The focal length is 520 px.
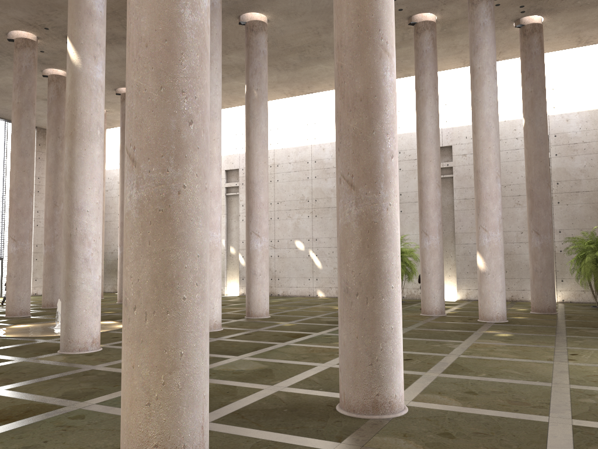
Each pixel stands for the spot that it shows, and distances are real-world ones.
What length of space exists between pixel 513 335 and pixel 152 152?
431 inches

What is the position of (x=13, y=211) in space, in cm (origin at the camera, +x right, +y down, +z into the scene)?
(-1035, -46, 1879)

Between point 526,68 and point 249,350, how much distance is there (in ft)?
47.7

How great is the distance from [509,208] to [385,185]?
19.1m

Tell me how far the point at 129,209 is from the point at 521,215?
2179 centimetres

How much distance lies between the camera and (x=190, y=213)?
4720 mm

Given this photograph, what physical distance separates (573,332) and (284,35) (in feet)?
46.4

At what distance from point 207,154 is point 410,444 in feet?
11.5

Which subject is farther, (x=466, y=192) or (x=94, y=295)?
(x=466, y=192)

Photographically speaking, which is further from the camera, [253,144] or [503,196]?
[503,196]

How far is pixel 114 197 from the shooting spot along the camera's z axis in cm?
3463

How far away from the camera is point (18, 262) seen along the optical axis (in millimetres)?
18696

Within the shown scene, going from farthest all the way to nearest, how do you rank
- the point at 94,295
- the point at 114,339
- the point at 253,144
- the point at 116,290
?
the point at 116,290
the point at 253,144
the point at 114,339
the point at 94,295

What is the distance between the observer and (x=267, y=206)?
17.9m

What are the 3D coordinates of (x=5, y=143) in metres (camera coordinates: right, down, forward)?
(-17.42, -4.80, 30.74)

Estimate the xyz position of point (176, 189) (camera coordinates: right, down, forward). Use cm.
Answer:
(-110, -32, 466)

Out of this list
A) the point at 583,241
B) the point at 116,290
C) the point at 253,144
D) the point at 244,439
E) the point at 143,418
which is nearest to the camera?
the point at 143,418

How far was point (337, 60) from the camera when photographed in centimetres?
667

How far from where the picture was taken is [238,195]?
99.7 feet

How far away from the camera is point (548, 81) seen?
2306cm

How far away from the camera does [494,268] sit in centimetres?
1558

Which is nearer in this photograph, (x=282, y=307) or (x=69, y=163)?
(x=69, y=163)

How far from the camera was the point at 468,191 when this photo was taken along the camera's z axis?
79.8 feet
